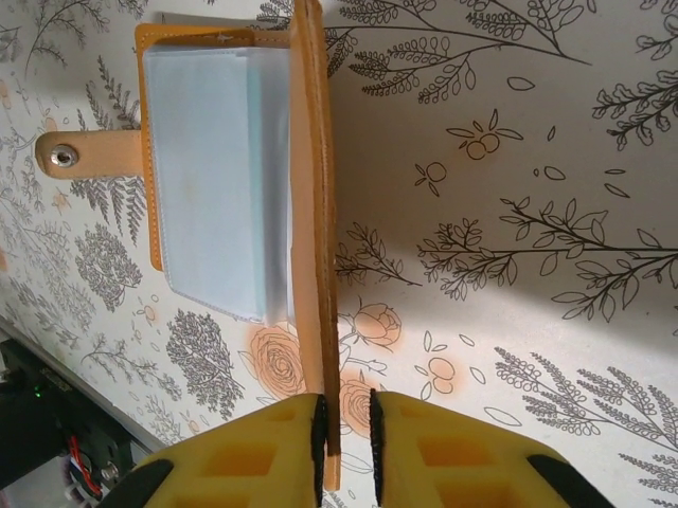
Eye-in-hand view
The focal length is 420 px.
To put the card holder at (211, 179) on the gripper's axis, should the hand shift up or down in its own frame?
You'd move up.
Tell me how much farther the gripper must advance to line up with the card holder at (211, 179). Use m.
I'd say 0.078 m.
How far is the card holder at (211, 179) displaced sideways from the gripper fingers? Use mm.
From here, 48 mm to the left.
